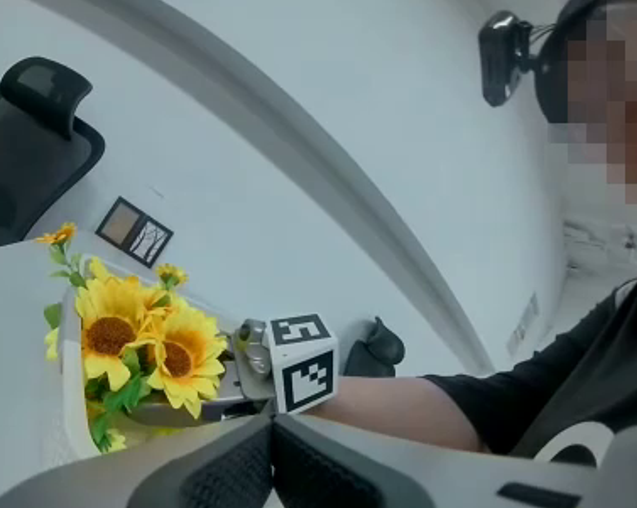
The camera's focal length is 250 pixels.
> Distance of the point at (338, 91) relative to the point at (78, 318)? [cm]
95.9 cm.
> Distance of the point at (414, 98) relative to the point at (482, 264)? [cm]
93.4 cm.
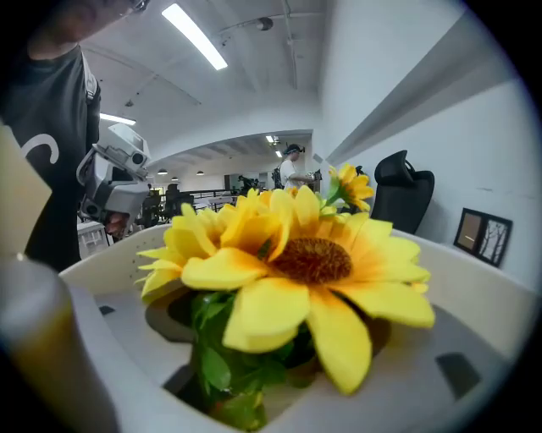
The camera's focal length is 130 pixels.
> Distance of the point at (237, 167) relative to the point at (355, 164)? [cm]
387.6 cm.
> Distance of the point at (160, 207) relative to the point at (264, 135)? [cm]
296.6 cm.
